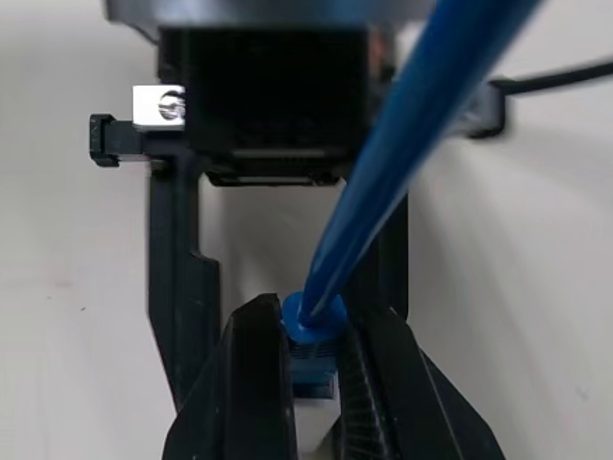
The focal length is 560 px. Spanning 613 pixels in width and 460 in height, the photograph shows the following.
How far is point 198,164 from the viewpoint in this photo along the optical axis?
12.1 cm

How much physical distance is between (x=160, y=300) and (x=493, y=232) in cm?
11.8

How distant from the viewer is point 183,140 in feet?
0.395

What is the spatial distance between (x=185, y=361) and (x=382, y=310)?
0.048 metres

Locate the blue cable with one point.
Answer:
[438, 80]

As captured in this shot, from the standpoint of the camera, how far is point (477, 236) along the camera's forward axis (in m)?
0.187

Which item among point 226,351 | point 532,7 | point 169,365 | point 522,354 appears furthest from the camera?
point 522,354

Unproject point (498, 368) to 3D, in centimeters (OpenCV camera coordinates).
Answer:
(5.5, 4.0, 16.4)

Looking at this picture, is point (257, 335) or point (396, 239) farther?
point (396, 239)

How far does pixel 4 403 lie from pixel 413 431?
127 millimetres

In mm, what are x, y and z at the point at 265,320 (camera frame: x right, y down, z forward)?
(-6, 13, 79)

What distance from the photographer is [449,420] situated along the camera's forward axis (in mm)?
67

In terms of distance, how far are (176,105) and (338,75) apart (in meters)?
0.035

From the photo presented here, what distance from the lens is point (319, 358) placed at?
88 mm

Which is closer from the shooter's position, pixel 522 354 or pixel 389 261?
pixel 389 261

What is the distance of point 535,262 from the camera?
0.603 ft

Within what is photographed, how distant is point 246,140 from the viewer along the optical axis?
10.3 cm

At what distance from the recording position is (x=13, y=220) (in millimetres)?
174
